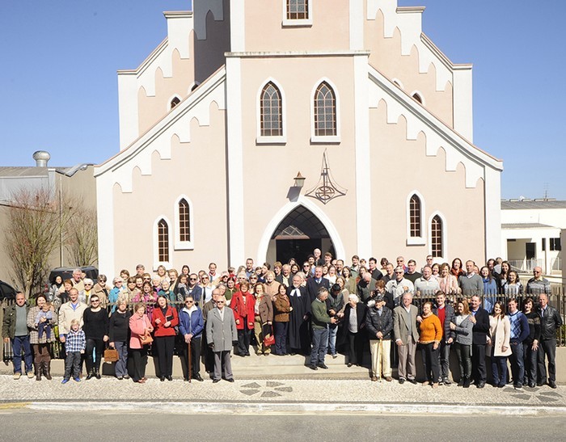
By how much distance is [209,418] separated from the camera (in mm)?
10359

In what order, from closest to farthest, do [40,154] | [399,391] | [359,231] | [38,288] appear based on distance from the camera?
[399,391]
[359,231]
[38,288]
[40,154]

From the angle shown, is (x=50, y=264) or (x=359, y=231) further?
(x=50, y=264)

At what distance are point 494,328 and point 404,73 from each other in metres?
13.8

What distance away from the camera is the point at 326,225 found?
64.6 ft

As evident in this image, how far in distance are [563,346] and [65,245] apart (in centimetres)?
2786

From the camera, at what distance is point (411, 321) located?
12.3 meters

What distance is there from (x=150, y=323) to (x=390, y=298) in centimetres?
492

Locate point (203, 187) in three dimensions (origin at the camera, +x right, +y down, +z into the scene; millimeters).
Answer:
(-2521, -1049, 19750)

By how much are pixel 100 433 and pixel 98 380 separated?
3197 mm

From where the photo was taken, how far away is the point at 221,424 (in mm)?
9930

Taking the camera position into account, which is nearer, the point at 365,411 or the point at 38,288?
the point at 365,411

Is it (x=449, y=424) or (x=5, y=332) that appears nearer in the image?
(x=449, y=424)

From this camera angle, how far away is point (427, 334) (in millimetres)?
12031

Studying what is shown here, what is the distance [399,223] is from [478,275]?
20.2 feet

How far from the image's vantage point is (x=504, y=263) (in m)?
14.2

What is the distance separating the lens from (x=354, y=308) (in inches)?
510

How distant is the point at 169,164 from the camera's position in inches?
777

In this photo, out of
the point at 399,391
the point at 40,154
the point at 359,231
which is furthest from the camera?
the point at 40,154

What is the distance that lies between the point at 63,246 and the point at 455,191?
22825mm

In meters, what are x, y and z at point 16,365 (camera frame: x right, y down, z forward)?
(-5.41, 2.94, 12.67)

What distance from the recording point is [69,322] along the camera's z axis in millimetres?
12445

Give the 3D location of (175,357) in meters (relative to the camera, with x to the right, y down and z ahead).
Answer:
(-2.19, 2.80, 12.77)
